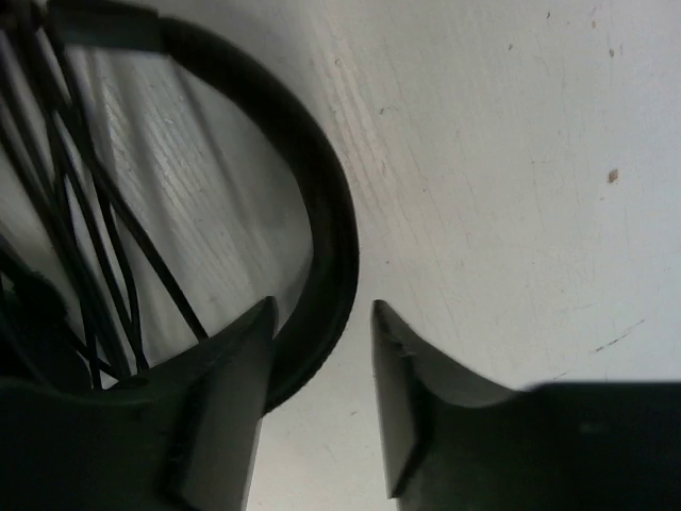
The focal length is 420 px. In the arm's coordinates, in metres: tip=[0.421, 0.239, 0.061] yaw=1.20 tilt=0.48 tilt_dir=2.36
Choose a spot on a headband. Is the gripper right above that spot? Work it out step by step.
Headband: at (331, 219)
Spot straight below the gripper: (307, 259)
Error right in the image ≈ 0.009 m
Error up in the image ≈ 0.021 m
Image right, in the arm's axes = (cos(yaw), sin(yaw)) = (cos(1.20), sin(1.20)) = (0.362, 0.932)
Image up, in the arm's axes = (-sin(yaw), cos(yaw)) = (-0.932, 0.362)
Move = error right × image right + error up × image up = 0.009 × (0.362, 0.932) + 0.021 × (-0.932, 0.362) = (-0.016, 0.016) m
Goal = tip + move = (0.421, 0.239) + (-0.016, 0.016) = (0.405, 0.255) m
Distance to move = √((-0.016)² + 0.016²) = 0.023 m
Lined up (within 0.02 m)? 0.023 ≥ 0.02, so no
